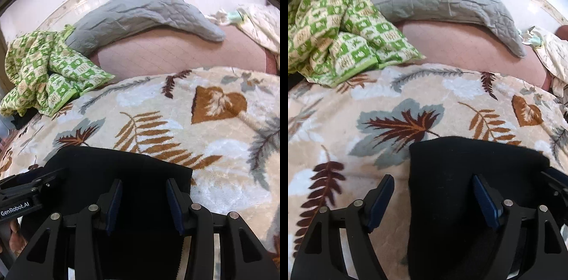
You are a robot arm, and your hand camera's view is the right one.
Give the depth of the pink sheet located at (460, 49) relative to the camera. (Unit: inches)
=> 14.1 inches
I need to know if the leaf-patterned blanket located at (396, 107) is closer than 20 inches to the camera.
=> Yes
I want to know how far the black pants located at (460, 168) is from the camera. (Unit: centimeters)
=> 11.6 centimeters
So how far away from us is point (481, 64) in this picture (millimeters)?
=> 386 millimeters
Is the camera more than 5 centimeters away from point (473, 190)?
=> Yes
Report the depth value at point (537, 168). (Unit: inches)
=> 4.8 inches
